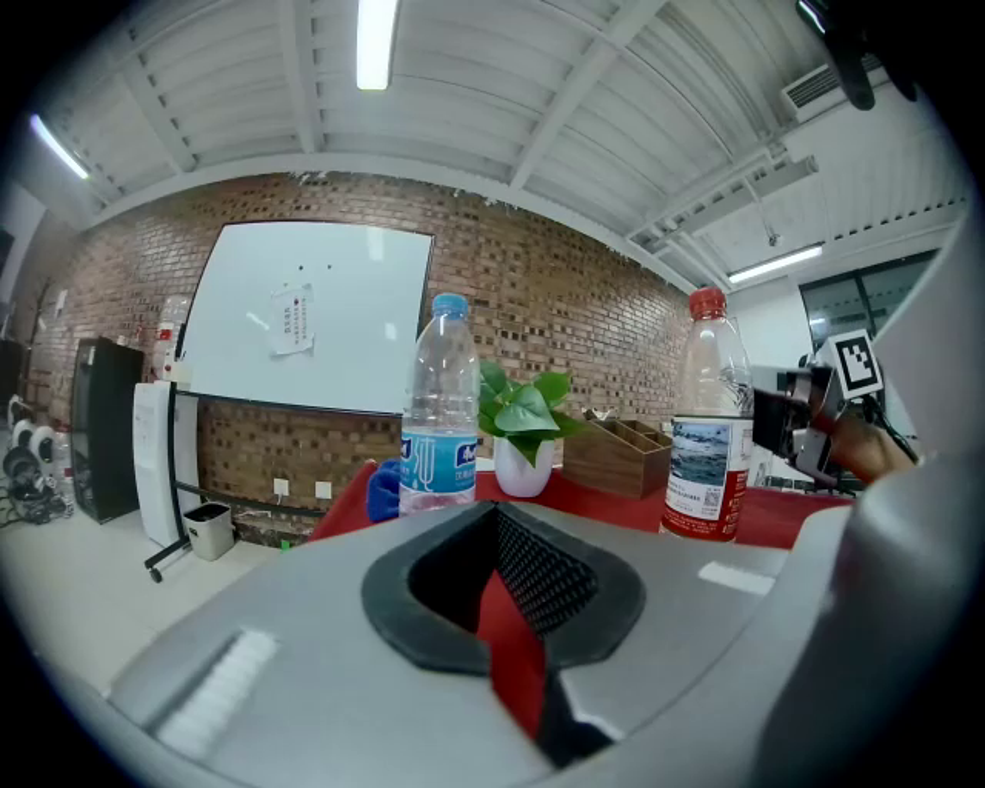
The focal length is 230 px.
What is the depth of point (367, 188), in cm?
118.9
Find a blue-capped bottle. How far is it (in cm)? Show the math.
Location: (440, 408)
Edge pixels: (409, 403), (477, 406)
Apparent size = √((477 − 409)² + (406 − 403)²) = 68 px
True size ≈ 5.4 cm
Distance = focal length × true size ÷ apparent size = 230 × 5.4 ÷ 68 = 18.3 cm
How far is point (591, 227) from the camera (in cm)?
186.9
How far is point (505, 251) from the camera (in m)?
1.516
